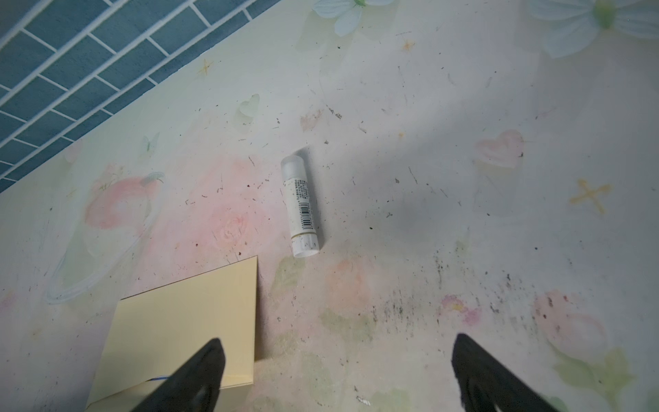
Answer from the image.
Suppose the white glue stick at pixel x=302, y=207 was accidentally set down in the envelope at pixel x=185, y=321's spot. To return it, should it go right or left in this view?
=> right
Turn the picture a full 360 degrees. Is the envelope at pixel x=185, y=321 now to the right or left of the white glue stick at pixel x=302, y=207?
=> left
